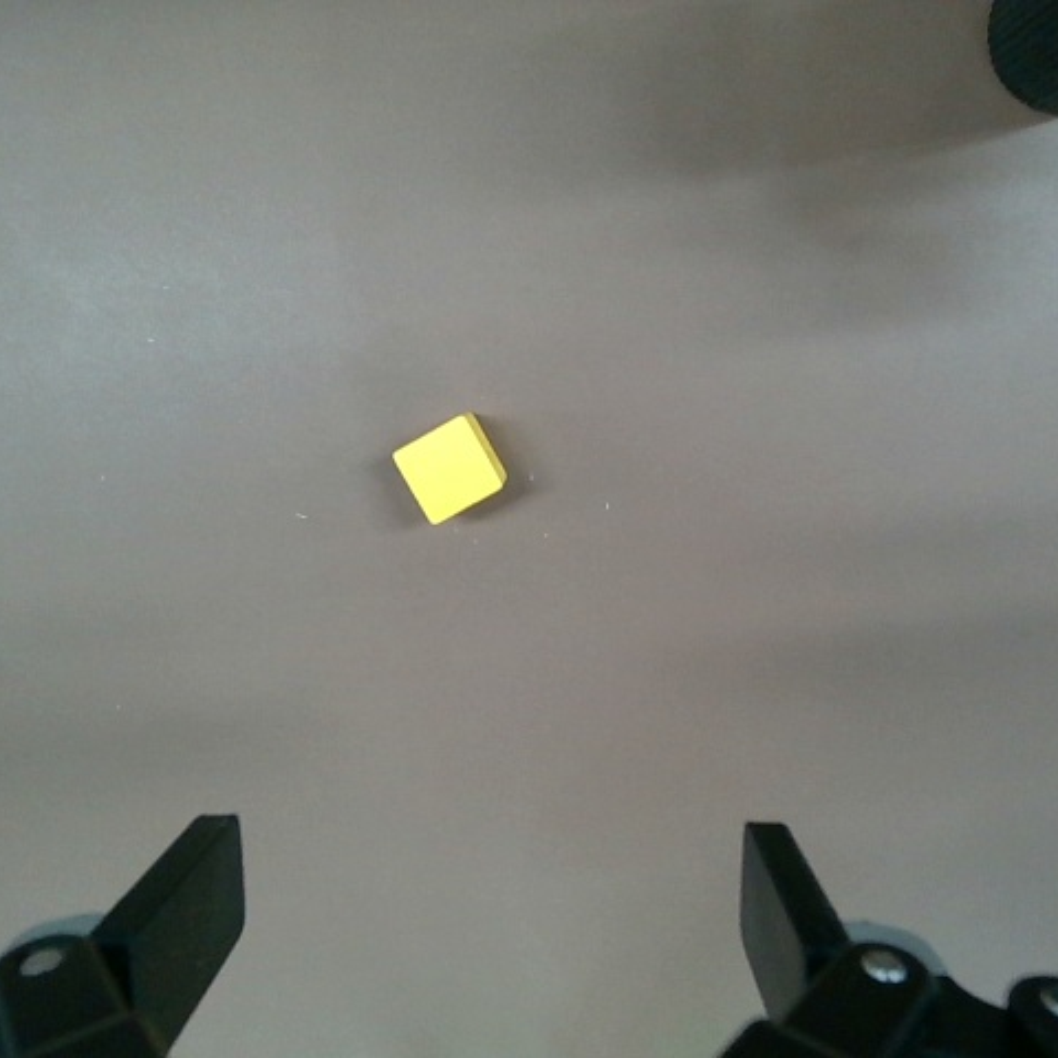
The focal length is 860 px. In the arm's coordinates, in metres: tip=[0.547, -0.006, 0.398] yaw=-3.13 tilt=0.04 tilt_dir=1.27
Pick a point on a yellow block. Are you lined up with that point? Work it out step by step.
Yellow block: pixel (450, 468)
Spot straight below the gripper: (541, 530)
Gap right in the picture ≈ -0.051 m
Gap up in the picture ≈ 0.047 m
Picture right, in the arm's axes = (cos(yaw), sin(yaw)) = (cos(-3.13), sin(-3.13)) = (-1.000, -0.012)
Picture up, in the arm's axes = (-sin(yaw), cos(yaw)) = (0.012, -1.000)
Move = gap right × picture right + gap up × picture up = -0.051 × (-1.000, -0.012) + 0.047 × (0.012, -1.000) = (0.052, -0.046) m
New position = tip + move = (0.547, -0.006) + (0.052, -0.046) = (0.599, -0.052) m
Length of the move = √(0.052² + (-0.046)²) = 0.069 m
Lined up (within 0.02 m)? 0.069 ≥ 0.02, so no
